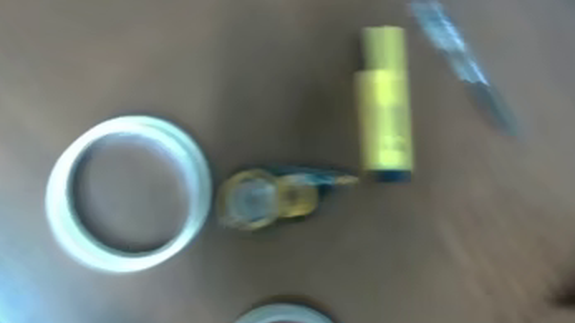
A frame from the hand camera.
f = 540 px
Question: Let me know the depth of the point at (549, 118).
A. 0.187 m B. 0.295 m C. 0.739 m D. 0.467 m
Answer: D.

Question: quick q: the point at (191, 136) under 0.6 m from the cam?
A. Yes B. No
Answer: A.

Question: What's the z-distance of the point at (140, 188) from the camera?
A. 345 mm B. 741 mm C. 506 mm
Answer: A.

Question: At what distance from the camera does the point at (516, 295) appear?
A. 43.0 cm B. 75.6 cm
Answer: A.

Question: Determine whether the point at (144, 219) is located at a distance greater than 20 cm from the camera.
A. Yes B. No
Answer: A.

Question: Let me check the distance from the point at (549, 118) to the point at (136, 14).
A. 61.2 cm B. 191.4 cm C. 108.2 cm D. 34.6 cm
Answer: D.

